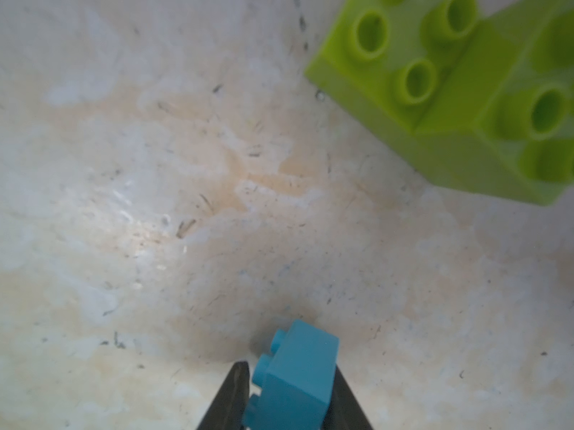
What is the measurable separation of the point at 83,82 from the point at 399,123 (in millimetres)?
88

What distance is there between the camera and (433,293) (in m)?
0.107

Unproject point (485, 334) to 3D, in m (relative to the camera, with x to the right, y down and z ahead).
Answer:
(0.100, 0.056, 0.119)

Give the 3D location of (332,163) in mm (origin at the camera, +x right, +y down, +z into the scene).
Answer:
(16, -16, 85)

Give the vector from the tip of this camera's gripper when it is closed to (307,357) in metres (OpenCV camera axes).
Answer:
(0.007, -0.012, -0.015)

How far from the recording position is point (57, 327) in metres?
0.084

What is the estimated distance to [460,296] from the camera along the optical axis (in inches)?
4.33

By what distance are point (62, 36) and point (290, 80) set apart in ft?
0.201

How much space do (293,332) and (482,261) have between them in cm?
8.9

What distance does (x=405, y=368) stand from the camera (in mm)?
116

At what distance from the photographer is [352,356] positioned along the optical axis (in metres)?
0.109

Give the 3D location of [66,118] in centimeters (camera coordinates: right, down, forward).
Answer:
(-6.3, -2.6, 7.0)

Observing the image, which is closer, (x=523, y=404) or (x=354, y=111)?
(x=354, y=111)

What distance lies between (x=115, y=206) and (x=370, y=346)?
0.115 m

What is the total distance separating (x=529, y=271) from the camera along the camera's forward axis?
0.370ft

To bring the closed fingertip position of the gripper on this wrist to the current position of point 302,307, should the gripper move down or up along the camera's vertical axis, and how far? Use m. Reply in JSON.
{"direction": "up", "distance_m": 0.020}

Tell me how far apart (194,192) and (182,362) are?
0.066m

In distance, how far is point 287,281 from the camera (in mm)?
94

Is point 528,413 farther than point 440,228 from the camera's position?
Yes

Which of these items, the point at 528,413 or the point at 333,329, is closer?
the point at 333,329

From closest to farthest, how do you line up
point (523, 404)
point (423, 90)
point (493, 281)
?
point (423, 90)
point (493, 281)
point (523, 404)

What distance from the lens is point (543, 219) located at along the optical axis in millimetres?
106

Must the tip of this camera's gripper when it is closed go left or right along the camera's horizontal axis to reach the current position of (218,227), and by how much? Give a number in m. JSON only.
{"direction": "left", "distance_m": 0.024}

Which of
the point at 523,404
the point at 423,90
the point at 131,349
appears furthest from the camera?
the point at 523,404

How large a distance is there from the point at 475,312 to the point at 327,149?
105 millimetres

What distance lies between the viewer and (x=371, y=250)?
96 millimetres

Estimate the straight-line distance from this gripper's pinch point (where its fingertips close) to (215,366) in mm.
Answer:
31
